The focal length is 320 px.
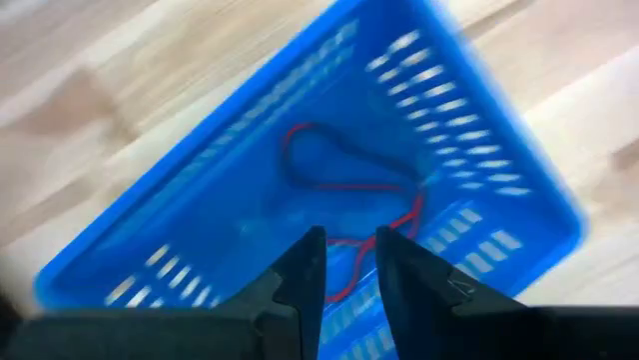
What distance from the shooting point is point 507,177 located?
0.123 m

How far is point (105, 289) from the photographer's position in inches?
4.56

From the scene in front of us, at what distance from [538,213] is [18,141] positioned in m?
0.225

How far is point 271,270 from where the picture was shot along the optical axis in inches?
2.88

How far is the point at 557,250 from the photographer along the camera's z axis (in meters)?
0.112

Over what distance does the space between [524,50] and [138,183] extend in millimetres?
174

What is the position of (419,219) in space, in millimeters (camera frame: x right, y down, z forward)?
(49, 18, 164)

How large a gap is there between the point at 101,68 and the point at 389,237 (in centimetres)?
14.4

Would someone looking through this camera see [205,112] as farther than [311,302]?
Yes

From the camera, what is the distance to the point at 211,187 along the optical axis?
0.489 feet

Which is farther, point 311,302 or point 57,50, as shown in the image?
point 57,50

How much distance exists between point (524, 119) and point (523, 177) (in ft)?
0.198

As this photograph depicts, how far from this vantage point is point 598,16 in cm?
15.2

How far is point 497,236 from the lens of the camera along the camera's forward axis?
131 millimetres

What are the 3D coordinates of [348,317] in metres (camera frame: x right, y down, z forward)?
(0.013, 0.065, 0.157)

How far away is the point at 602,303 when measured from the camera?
182 mm
